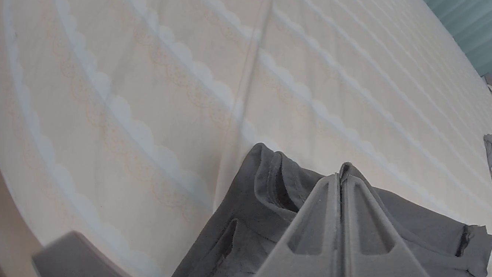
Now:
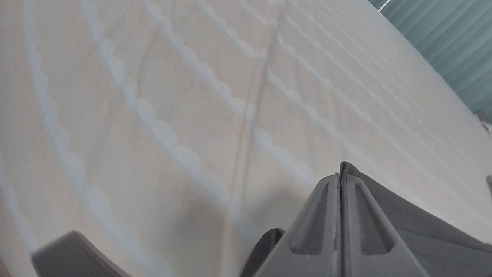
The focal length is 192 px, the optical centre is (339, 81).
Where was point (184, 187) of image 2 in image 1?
[197, 93]
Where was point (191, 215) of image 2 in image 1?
[202, 117]
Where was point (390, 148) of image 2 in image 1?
[387, 84]
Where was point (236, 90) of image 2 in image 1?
[245, 19]
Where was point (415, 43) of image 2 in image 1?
out of view
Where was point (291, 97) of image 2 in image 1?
[295, 28]
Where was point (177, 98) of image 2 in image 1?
[193, 24]
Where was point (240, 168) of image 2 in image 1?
[247, 81]
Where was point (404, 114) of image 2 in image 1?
[405, 58]
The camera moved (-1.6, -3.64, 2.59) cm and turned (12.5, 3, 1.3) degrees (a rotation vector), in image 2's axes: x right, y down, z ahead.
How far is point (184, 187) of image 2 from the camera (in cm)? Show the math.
In image 1: (197, 93)
Lens distortion: too large to triangulate
Depth ~ 11.1 cm
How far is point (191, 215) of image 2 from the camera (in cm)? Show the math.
In image 1: (202, 117)
Lens distortion: too large to triangulate
Depth ~ 10.2 cm
